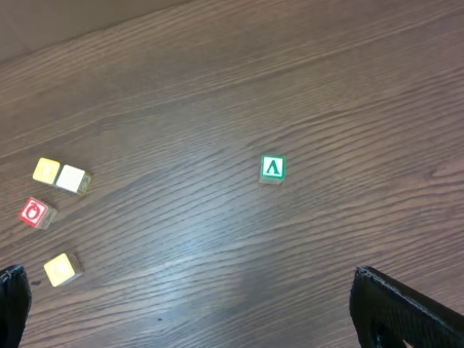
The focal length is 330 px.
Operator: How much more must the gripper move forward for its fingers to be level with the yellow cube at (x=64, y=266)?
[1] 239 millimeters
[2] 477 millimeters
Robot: 1
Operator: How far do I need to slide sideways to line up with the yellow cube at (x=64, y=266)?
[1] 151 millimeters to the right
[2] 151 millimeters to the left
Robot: 2
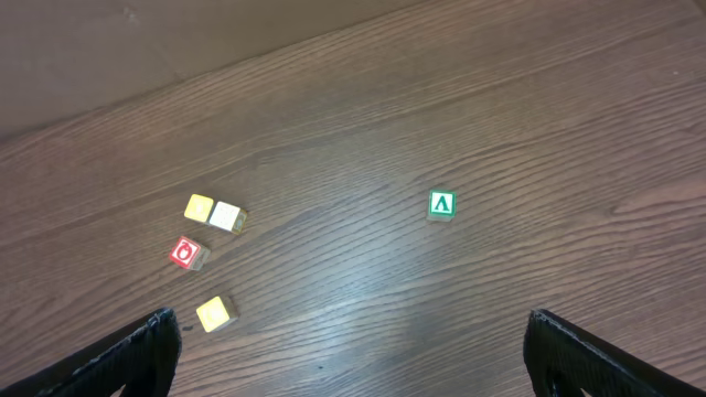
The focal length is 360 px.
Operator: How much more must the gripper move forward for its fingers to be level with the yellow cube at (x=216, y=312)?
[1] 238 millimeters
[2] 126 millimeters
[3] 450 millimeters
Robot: 1
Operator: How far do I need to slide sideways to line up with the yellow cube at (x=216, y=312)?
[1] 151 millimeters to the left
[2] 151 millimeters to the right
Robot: 1
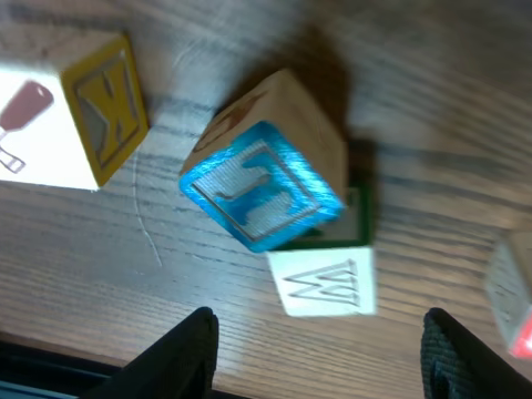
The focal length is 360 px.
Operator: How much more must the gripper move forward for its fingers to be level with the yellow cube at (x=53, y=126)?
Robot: 5 millimeters.
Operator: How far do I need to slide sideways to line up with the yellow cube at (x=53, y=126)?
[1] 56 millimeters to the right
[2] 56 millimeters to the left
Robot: 2
